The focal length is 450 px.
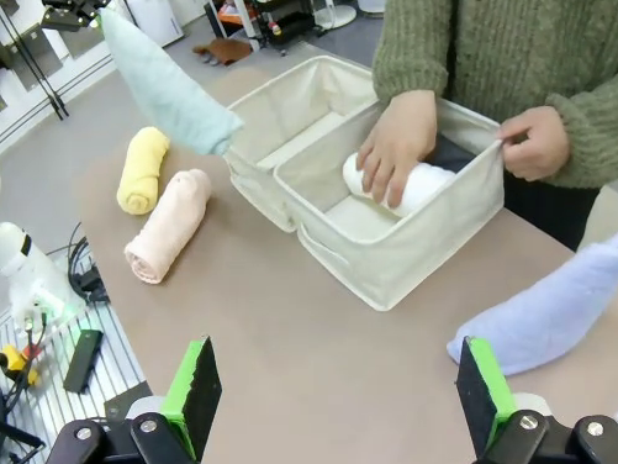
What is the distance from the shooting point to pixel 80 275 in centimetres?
100.9

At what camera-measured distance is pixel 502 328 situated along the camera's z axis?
1.545 feet

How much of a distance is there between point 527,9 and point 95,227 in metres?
0.916

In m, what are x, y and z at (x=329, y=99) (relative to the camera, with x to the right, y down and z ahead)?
(0.042, -0.275, 0.903)

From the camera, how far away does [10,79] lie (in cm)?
340.7

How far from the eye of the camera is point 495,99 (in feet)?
2.012

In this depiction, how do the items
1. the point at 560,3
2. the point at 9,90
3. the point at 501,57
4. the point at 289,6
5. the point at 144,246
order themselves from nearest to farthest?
the point at 560,3 < the point at 501,57 < the point at 144,246 < the point at 289,6 < the point at 9,90

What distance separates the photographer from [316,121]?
91.9cm

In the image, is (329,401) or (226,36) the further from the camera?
(226,36)

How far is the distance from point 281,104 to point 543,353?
643 millimetres

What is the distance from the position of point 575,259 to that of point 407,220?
0.199 metres

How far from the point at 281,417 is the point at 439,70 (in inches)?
20.48

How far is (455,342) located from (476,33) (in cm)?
43.1

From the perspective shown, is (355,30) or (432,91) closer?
(432,91)

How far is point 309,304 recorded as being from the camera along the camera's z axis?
2.142 ft

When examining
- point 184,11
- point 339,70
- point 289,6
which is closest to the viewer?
point 339,70

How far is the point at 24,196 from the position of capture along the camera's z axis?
2986 mm

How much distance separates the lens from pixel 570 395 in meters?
0.458

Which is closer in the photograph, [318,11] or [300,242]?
[300,242]

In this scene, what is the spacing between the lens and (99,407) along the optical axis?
2.602ft

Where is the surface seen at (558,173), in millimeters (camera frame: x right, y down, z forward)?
(310, -73, 496)

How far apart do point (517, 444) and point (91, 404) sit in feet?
3.036

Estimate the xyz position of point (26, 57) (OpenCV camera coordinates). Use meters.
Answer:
(-2.664, -1.615, 3.387)
